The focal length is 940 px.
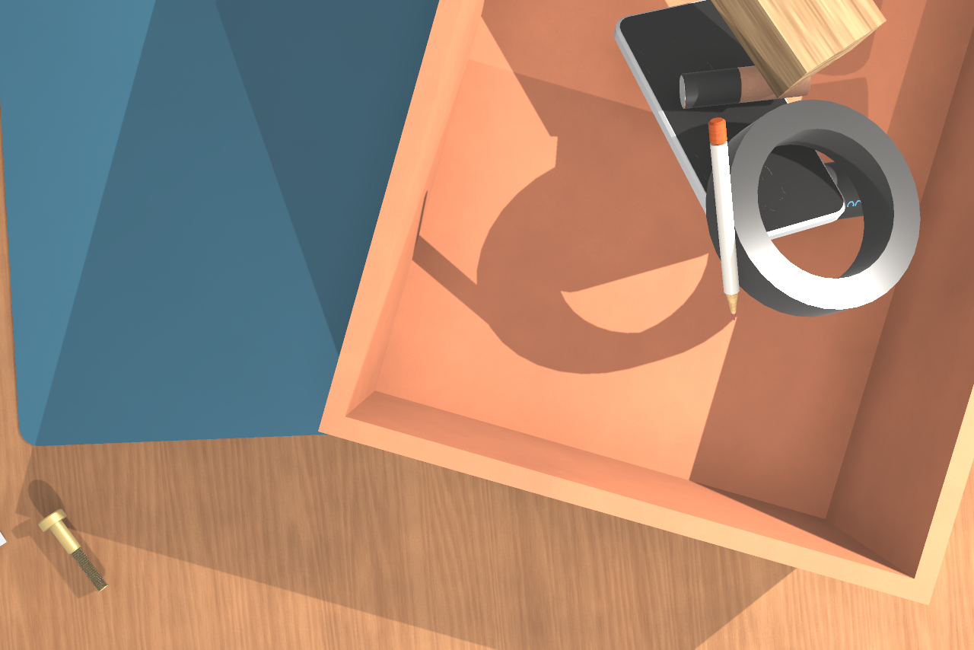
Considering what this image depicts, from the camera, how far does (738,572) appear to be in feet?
1.85

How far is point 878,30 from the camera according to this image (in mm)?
549

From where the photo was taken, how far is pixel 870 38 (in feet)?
1.80

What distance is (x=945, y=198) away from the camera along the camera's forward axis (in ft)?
1.71

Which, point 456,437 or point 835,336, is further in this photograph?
point 835,336

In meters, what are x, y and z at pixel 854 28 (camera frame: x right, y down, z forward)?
(0.175, -0.141, 0.447)

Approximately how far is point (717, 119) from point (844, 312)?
19.4 cm

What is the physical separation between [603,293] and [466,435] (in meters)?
0.13

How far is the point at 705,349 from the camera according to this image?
0.56 metres

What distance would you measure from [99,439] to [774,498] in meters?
0.41

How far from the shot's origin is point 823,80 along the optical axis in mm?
550

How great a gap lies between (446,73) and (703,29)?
0.17 meters

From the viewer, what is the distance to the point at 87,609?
1.856 ft

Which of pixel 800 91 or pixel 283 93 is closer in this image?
pixel 800 91

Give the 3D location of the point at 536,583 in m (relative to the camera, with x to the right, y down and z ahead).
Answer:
(0.030, 0.156, 0.565)

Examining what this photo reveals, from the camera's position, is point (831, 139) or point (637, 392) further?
point (637, 392)

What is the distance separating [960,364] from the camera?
45.6 centimetres
